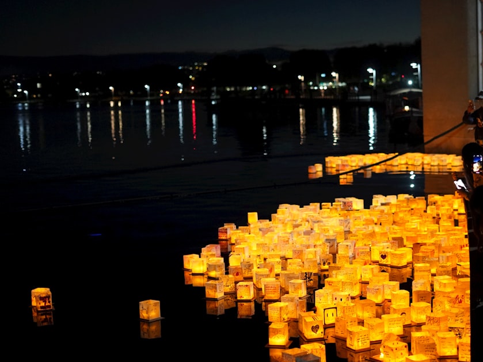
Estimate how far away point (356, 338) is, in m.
5.449
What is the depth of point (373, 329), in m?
5.559
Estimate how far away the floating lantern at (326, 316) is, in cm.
603.5
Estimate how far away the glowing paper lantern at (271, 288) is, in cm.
686.3
